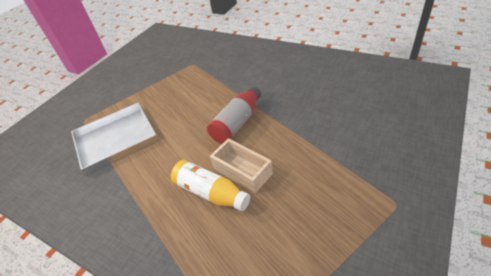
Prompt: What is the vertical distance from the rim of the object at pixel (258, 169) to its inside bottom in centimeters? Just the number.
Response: 3.3

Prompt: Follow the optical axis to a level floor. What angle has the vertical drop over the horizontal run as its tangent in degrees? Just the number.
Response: 45

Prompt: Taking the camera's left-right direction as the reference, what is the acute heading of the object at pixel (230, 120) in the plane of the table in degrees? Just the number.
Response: 58

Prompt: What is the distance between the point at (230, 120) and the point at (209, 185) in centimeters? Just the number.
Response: 15.7

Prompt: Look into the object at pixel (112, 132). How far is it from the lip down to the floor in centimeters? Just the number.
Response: 1.9

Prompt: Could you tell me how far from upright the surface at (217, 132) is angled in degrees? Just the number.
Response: 1

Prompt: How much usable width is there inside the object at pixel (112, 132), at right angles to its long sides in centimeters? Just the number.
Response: 13.3

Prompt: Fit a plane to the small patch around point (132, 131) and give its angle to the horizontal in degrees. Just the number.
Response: 0

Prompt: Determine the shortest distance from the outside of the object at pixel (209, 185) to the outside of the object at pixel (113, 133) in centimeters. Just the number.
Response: 12.1

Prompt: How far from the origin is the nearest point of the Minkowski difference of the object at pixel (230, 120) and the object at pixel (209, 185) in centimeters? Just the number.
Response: 8.5

